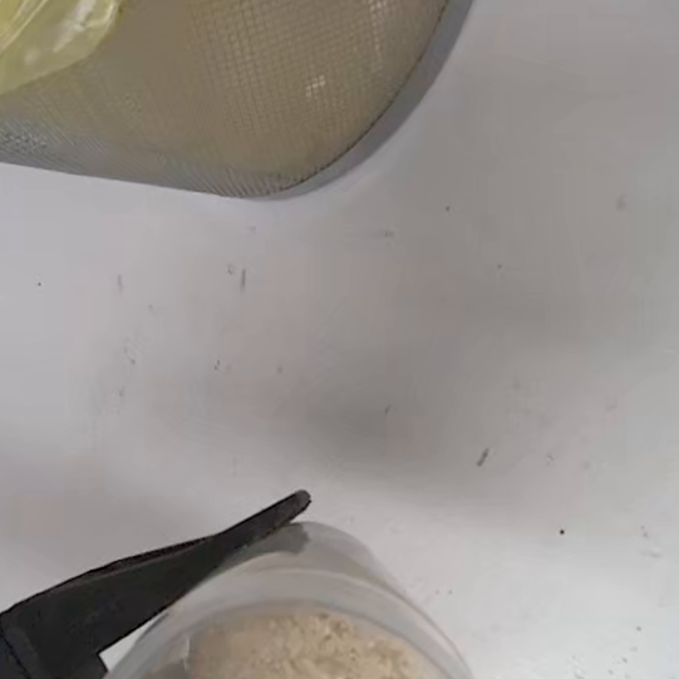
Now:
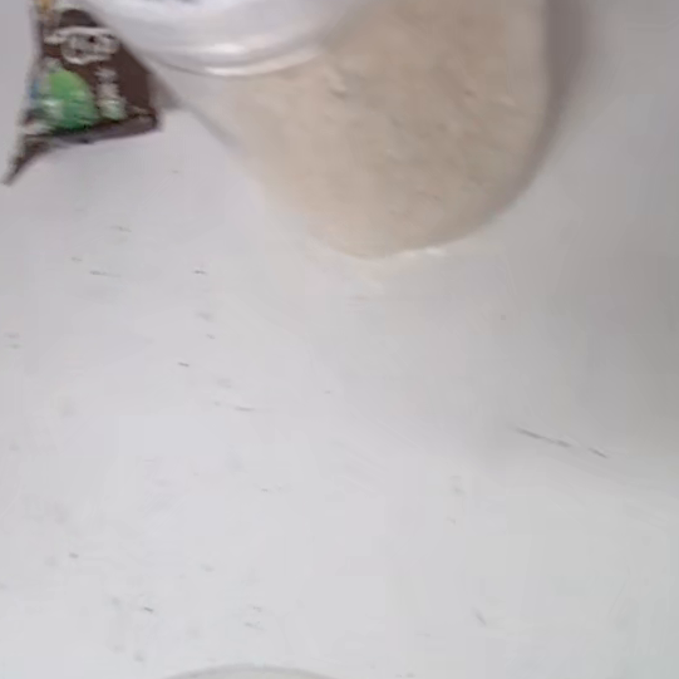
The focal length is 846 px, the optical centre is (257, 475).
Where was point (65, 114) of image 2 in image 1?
out of view
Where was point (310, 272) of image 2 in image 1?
out of view
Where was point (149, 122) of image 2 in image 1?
out of view
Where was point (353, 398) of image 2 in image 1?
out of view
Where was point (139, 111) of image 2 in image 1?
out of view
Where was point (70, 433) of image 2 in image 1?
out of view
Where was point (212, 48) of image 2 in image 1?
out of view
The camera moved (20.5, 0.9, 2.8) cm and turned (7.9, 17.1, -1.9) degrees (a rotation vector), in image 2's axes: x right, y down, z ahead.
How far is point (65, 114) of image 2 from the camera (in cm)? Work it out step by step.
Match in image 1: out of view, so can't triangulate
Estimated depth ≈ 26.3 cm
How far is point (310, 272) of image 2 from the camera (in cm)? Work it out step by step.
Match in image 1: out of view, so can't triangulate
Estimated depth ≈ 24.9 cm
